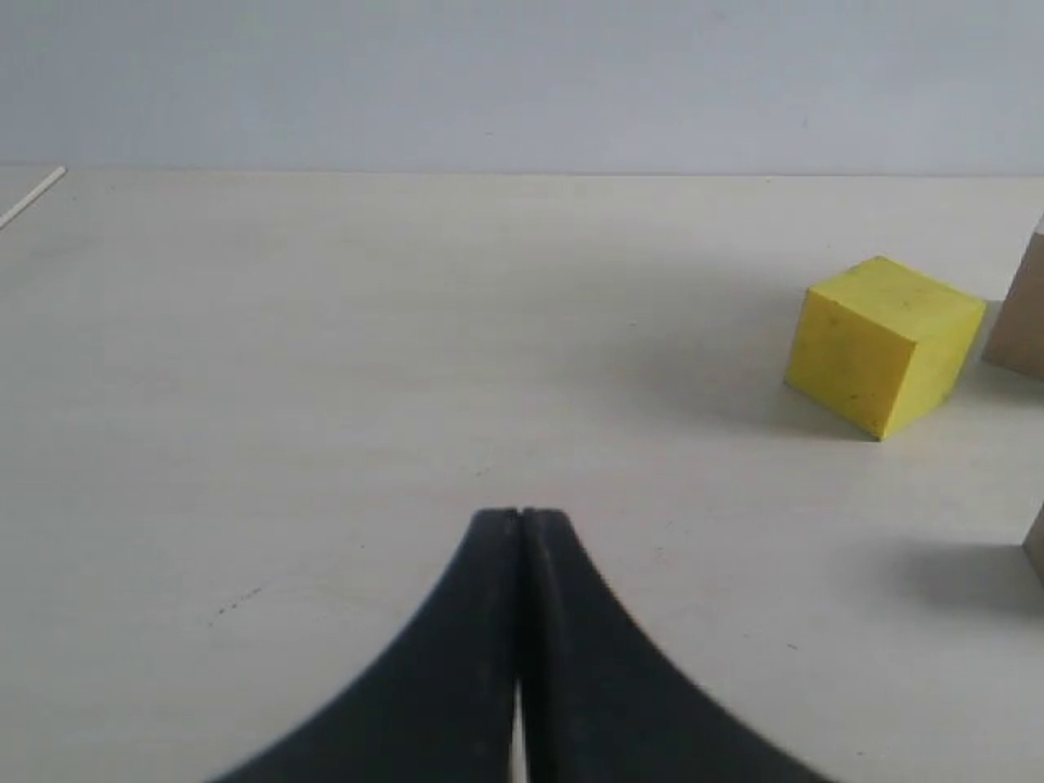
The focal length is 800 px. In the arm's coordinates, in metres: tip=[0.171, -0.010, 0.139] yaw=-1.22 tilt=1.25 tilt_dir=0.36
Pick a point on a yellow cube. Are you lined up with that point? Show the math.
Yellow cube: pixel (886, 335)
Going straight down, the gripper lands: below the picture
Offset right in the picture ≈ 0.167 m
Offset up in the picture ≈ 0.224 m
Picture right, in the arm's axes = (cos(yaw), sin(yaw)) = (cos(-1.22), sin(-1.22)) = (0.344, -0.939)
Picture up, in the arm's axes = (-sin(yaw), cos(yaw)) = (0.939, 0.344)
Move = offset right * picture right + offset up * picture up = 0.167 * (0.344, -0.939) + 0.224 * (0.939, 0.344) = (0.268, -0.080) m
Target = tip + move = (0.171, -0.010) + (0.268, -0.080) = (0.439, -0.090) m
Length of the move = sqrt(0.268^2 + (-0.080)^2) = 0.280 m
Lined up (within 0.02 m)? 0.280 >= 0.02, so no
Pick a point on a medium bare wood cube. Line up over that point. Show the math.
Medium bare wood cube: pixel (1017, 338)
Going straight down, the gripper lands: below the picture
Offset right in the picture ≈ 0.265 m
Offset up in the picture ≈ 0.274 m
Picture right, in the arm's axes = (cos(yaw), sin(yaw)) = (cos(-1.22), sin(-1.22)) = (0.344, -0.939)
Picture up, in the arm's axes = (-sin(yaw), cos(yaw)) = (0.939, 0.344)
Move = offset right * picture right + offset up * picture up = 0.265 * (0.344, -0.939) + 0.274 * (0.939, 0.344) = (0.348, -0.155) m
Target = tip + move = (0.171, -0.010) + (0.348, -0.155) = (0.519, -0.165) m
Length of the move = sqrt(0.348^2 + (-0.155)^2) = 0.381 m
Lined up before moving (within 0.02 m)? 0.381 >= 0.02, so no
